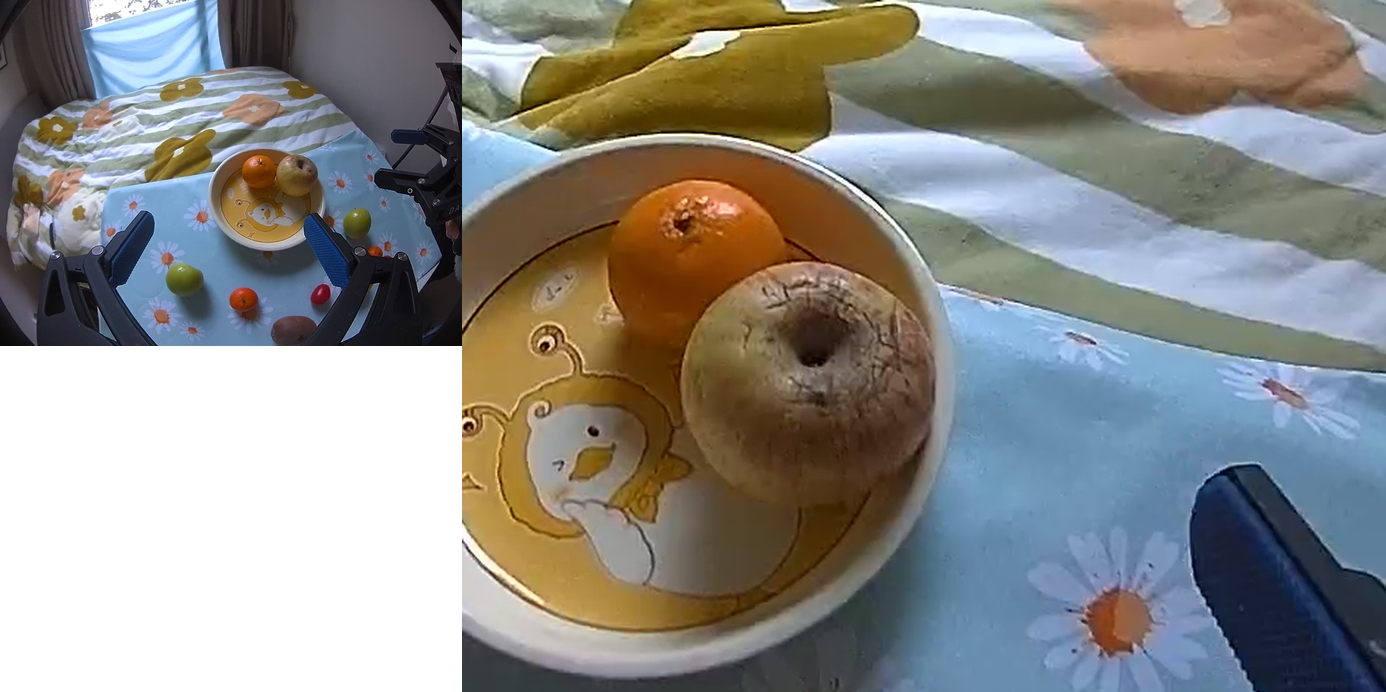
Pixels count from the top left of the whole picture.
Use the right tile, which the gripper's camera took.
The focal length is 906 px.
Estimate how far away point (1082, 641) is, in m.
0.248
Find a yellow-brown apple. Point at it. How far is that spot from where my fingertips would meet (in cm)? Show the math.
Where the fingertips would meet: at (814, 468), depth ≈ 12.9 cm
Yellow-brown apple: at (806, 381), depth ≈ 23.8 cm
Forward = object depth − fingertip depth = 23.8 − 12.9 = 10.9 cm
Right of the fingertips ≈ -0.1 cm
Down from the fingertips ≈ 0.7 cm
Total distance = √(forward² + right² + down²) = √(10.9² + (-0.1)² + 0.7²) = 10.9 cm
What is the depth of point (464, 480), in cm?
28.5
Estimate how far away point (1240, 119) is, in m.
0.616
